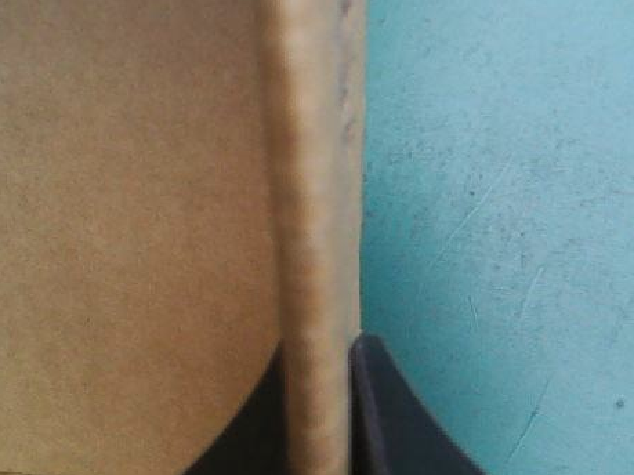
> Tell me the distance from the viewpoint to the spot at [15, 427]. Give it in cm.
Relative to the camera, the spot at [15, 427] sits at a depth of 18.9 centimeters.
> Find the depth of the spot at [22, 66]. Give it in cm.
The distance between the lens and the spot at [22, 66] is 15.6 centimeters.
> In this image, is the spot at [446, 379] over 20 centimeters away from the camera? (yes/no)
Yes.
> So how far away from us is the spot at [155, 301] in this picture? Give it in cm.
Seen from the camera, the spot at [155, 301] lies at a depth of 17.0 centimeters.
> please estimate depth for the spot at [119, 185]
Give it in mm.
The z-distance from the camera to the spot at [119, 185] is 162 millimeters.
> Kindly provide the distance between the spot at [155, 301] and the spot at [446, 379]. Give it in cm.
The straight-line distance between the spot at [155, 301] and the spot at [446, 379] is 19.4 centimeters.
